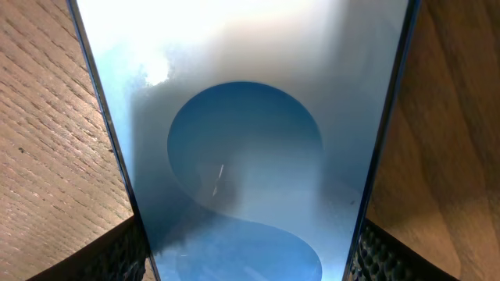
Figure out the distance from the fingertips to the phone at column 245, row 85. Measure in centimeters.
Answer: Around 5.6 centimeters.
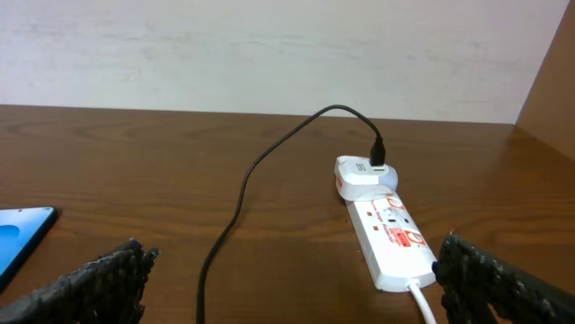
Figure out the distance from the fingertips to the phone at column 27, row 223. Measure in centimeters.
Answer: Around 35.2 centimeters.
